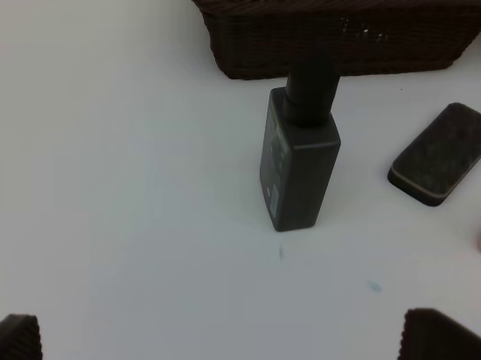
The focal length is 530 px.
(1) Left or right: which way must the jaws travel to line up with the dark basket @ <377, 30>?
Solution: Right.
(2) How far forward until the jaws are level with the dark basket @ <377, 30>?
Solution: Roughly 38.4 cm.
